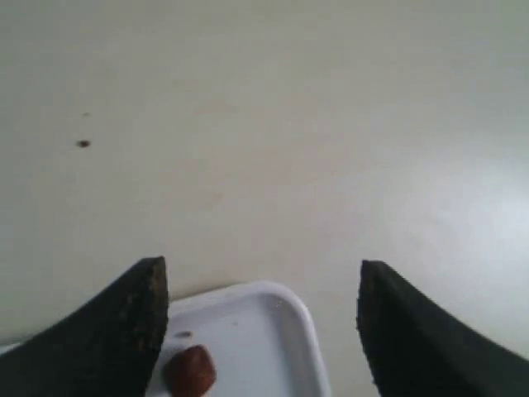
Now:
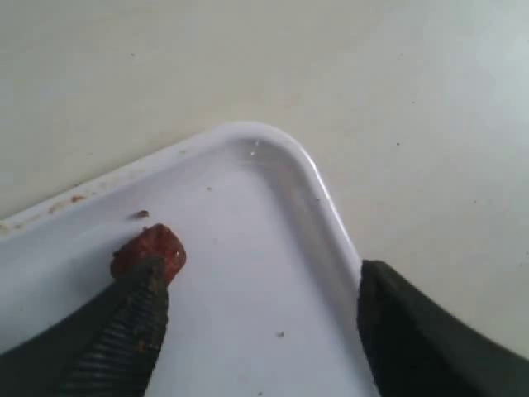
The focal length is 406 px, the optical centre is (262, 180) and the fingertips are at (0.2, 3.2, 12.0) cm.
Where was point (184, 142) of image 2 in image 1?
[231, 288]
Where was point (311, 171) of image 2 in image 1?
[308, 325]
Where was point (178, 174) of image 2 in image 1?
[221, 309]
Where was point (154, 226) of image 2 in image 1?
[199, 346]
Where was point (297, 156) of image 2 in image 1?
[301, 312]
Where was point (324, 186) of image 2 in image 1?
[315, 337]
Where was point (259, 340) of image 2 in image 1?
out of view
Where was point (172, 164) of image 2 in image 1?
[220, 302]
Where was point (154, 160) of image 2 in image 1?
[209, 296]
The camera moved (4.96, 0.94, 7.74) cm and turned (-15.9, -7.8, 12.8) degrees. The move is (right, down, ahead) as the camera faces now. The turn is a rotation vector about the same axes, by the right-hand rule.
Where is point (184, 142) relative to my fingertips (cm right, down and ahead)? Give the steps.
Match in image 1: (231, 288)
Lens distortion: small
Without the rotation = (231, 288) rotated by (15.9, 7.8, -12.8) degrees = (298, 172)
Parallax in x = 298 − 184 = 114 px
Pixels from centre = 298 − 262 = 36 px
Depth = (focal length × move right − pixels from centre × move ahead) / parallax = (406 × 4.96 − 36 × 7.74) / 114 = (2013.76 − 278.64) / 114 = 1735.12 / 114 = 15.2 cm
Right of the camera = (x − centre x) × depth / focal length = (184 − 262) × 15.2 / 406 = -2.9 cm
Down from the camera = (y − centre y) × depth / focal length = (142 − 180) × 15.2 / 406 = -1.4 cm
Offset = (right, down, depth) − fingertips = (-2.9, -1.4, 15.2) − (0.2, 3.2, 12.0) = (-3.1, -4.6, 3.2) cm
Would the fingertips close on that exact spot? no
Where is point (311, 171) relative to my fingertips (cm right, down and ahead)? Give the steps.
Match in image 1: (308, 325)
Lens distortion: small
Without the rotation = (308, 325) rotated by (15.9, 7.8, -12.8) degrees = (379, 190)
Parallax in x = 379 − 311 = 68 px
Pixels from centre = 379 − 262 = 117 px
Depth = (focal length × move right − pixels from centre × move ahead) / parallax = (406 × 4.96 − 117 × 7.74) / 68 = (2013.76 − 905.58) / 68 = 1108.18 / 68 = 16.3 cm
Right of the camera = (x − centre x) × depth / focal length = (311 − 262) × 16.3 / 406 = 2.0 cm
Down from the camera = (y − centre y) × depth / focal length = (171 − 180) × 16.3 / 406 = -0.4 cm
Offset = (right, down, depth) − fingertips = (2.0, -0.4, 16.3) − (0.2, 3.2, 12.0) = (1.8, -3.6, 4.3) cm
Would the fingertips close on that exact spot? no
